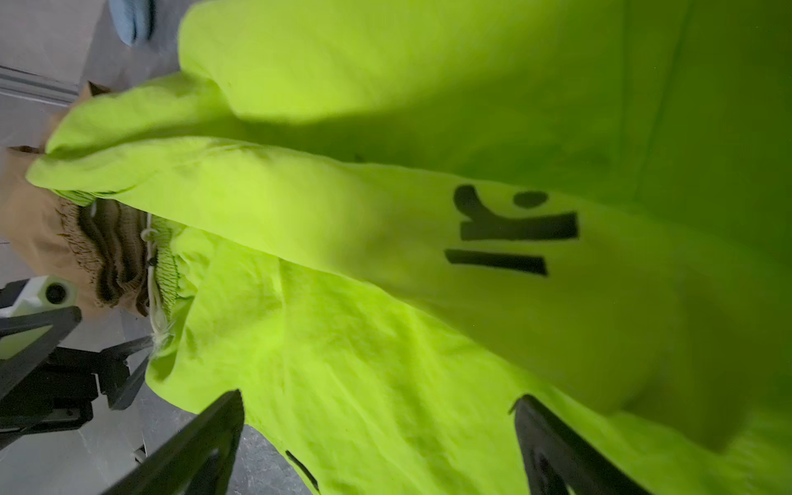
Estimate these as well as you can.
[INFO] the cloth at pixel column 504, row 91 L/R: right
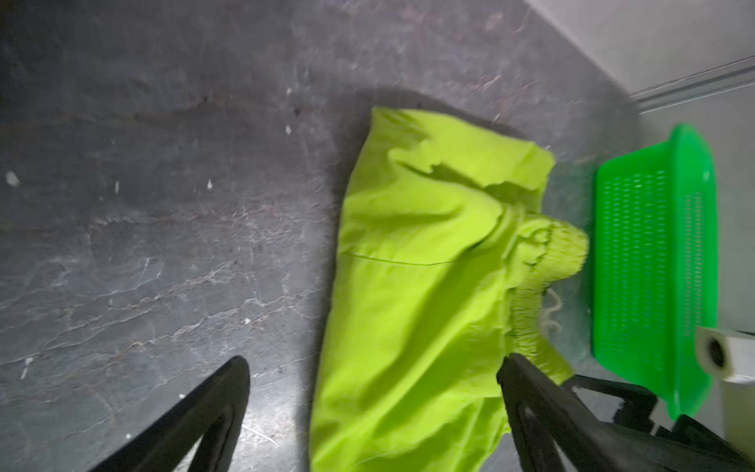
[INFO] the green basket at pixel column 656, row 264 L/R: right
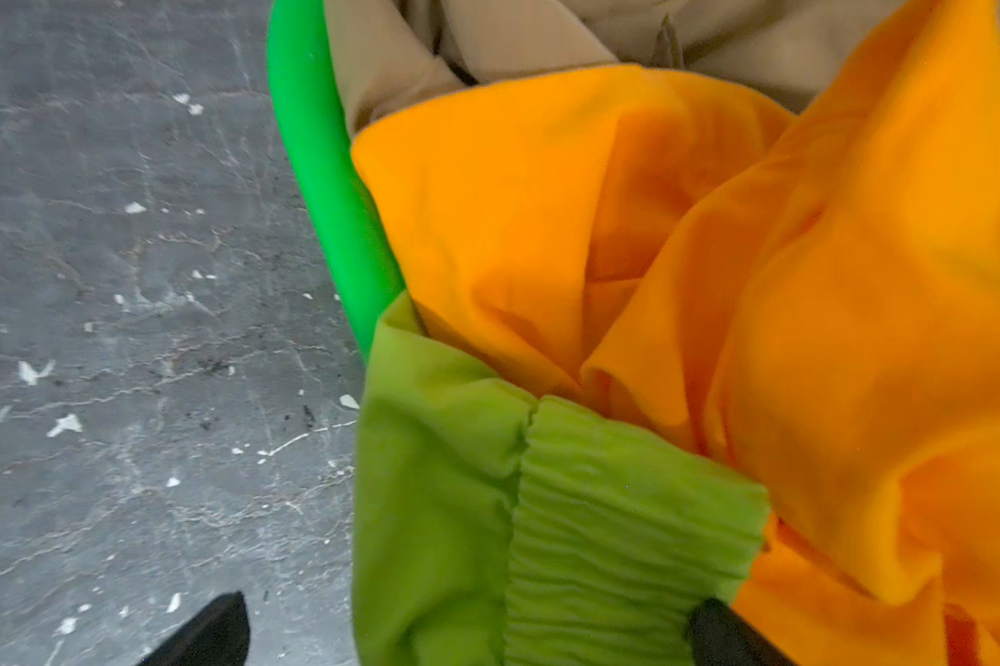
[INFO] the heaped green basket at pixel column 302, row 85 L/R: left
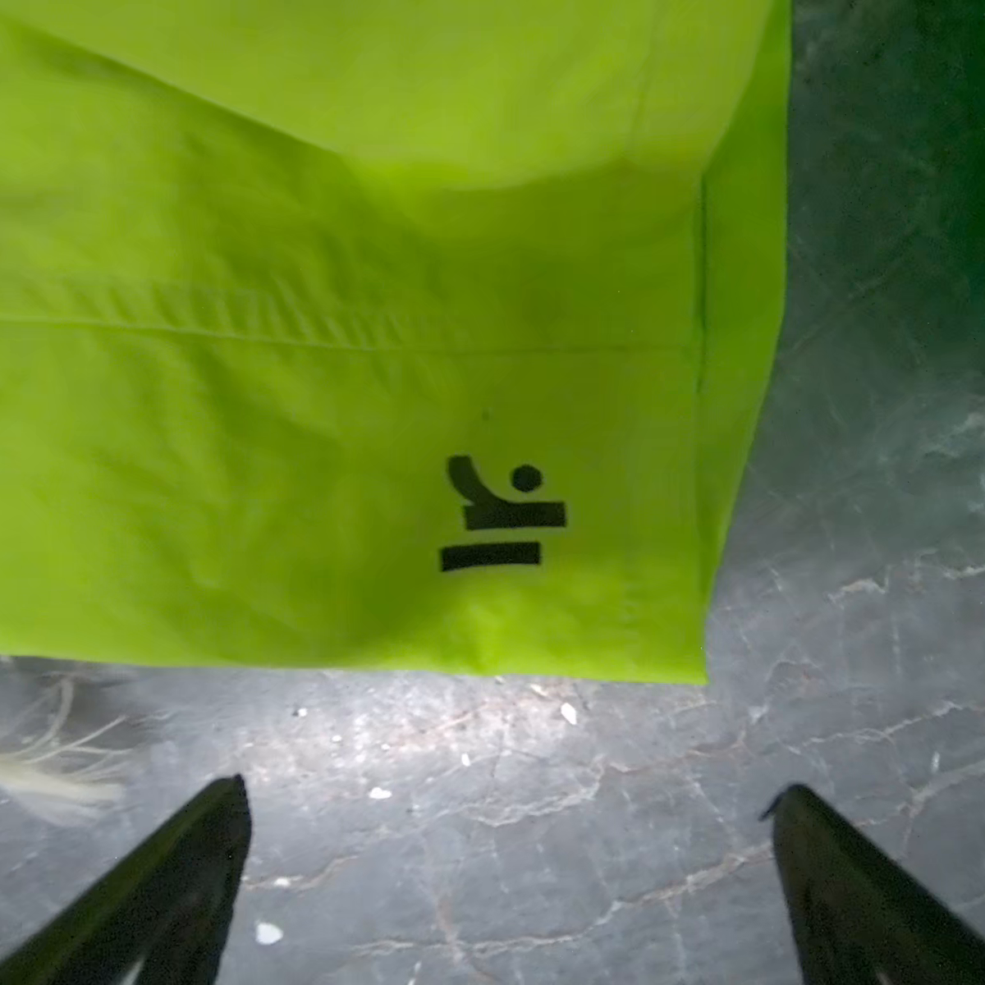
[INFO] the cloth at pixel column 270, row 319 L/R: left
